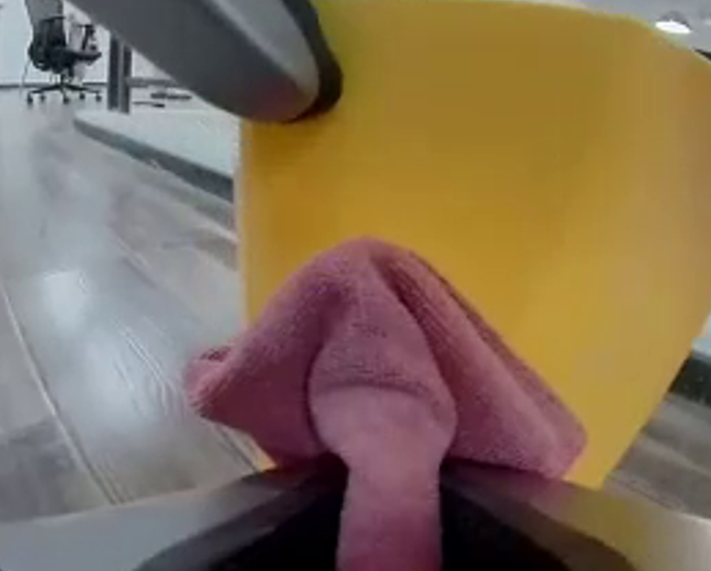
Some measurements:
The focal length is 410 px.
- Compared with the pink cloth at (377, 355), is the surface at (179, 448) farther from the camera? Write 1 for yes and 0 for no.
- 1
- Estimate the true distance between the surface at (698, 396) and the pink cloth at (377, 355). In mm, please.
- ~535 mm
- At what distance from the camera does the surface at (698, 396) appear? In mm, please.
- ~411 mm
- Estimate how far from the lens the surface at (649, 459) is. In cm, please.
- ~34.3 cm
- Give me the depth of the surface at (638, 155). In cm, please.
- ~6.4 cm
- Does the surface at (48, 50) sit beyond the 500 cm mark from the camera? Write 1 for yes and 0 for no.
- 0
